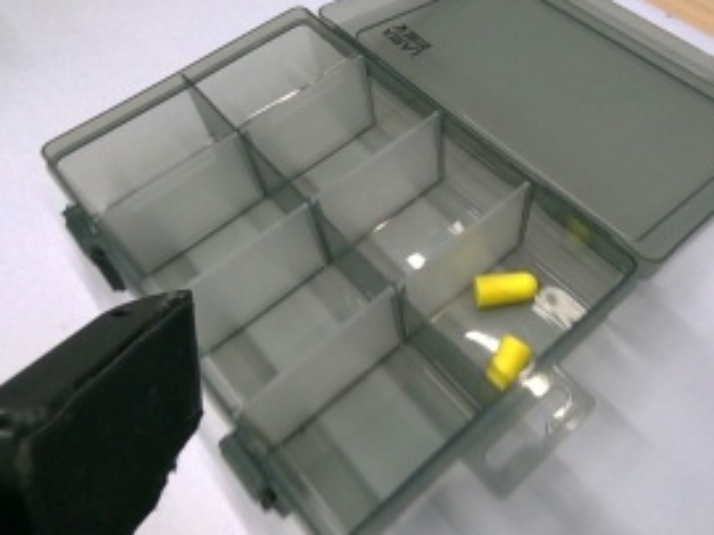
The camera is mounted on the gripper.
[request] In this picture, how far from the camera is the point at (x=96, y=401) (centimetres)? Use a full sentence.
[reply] The camera is separated from the point at (x=96, y=401) by 6.6 cm.
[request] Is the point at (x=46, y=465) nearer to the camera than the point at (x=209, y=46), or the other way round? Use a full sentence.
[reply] Between the point at (x=209, y=46) and the point at (x=46, y=465), the one that comes first in depth is the point at (x=46, y=465).
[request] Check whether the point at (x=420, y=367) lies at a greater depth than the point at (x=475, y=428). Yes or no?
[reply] Yes
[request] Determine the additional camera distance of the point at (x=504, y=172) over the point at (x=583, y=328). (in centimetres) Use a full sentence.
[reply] Along the depth axis, the point at (x=504, y=172) lies beyond the point at (x=583, y=328) by 3.8 cm.
